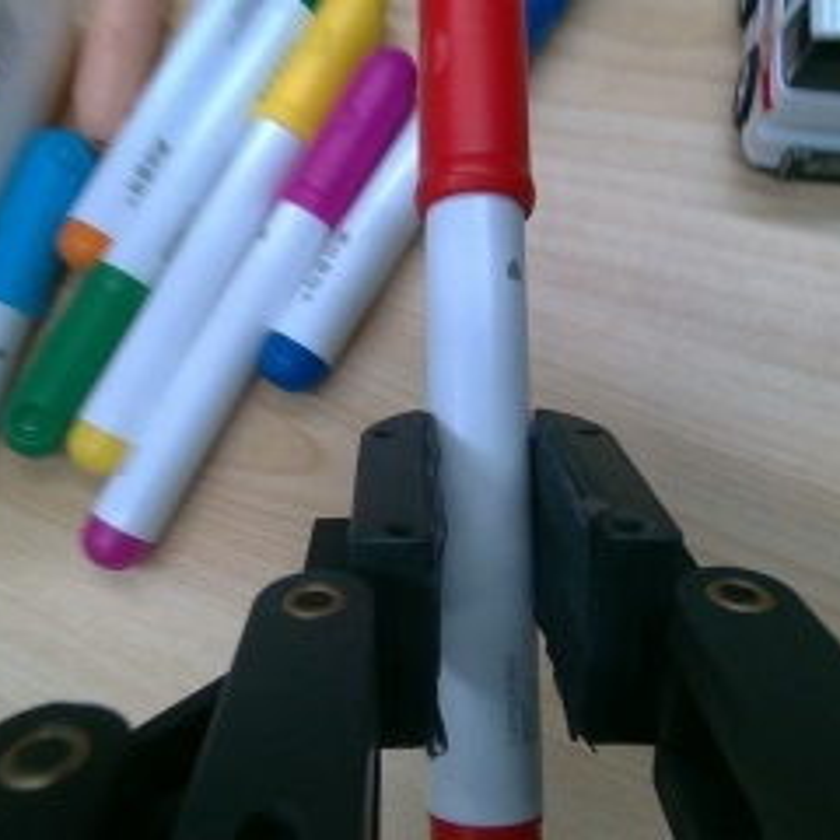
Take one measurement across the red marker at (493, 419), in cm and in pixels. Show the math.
Actual size ≈ 1.3 cm
Opposite edges: (434, 420), (529, 419)
Apparent size = √((529 − 434)² + (420 − 419)²) = 95 px
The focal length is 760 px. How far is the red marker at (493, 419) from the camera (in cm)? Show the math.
Depth = focal length × actual size / apparent size = 760 × 1.3 / 95 = 10.4 cm
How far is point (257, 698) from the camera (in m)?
0.060
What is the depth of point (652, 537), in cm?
7.5
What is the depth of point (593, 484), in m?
0.085
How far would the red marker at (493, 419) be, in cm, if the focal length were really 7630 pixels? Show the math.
Depth = focal length × actual size / apparent size = 7630 × 1.3 / 95 = 104.4 cm
